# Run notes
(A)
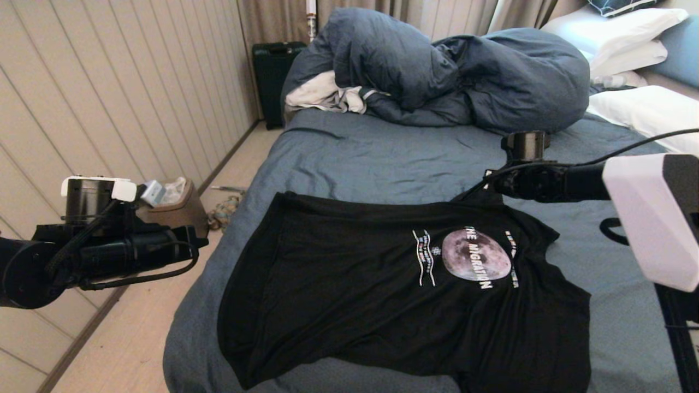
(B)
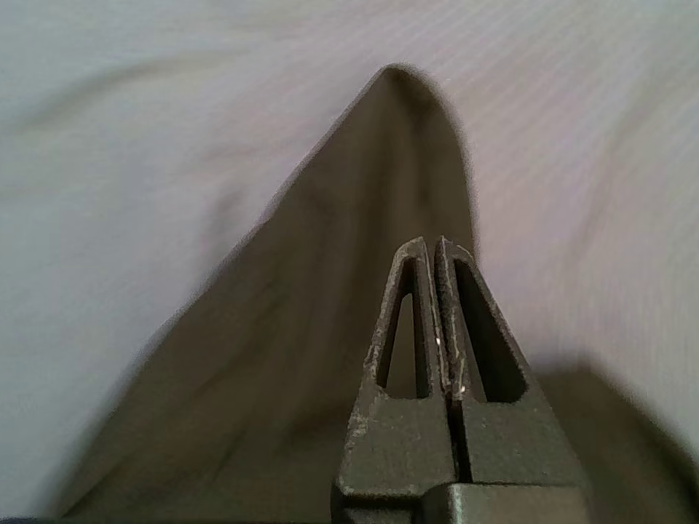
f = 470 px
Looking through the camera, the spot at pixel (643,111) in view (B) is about 22.0 cm away.
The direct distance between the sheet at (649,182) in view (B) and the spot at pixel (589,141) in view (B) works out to 3.3 cm.
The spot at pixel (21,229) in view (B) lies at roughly 22.2 cm from the camera.
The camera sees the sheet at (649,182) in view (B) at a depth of 20.9 cm.
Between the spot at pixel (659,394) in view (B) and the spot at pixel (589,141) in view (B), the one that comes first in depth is the spot at pixel (659,394) in view (B).
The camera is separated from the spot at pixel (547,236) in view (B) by 20.4 cm.
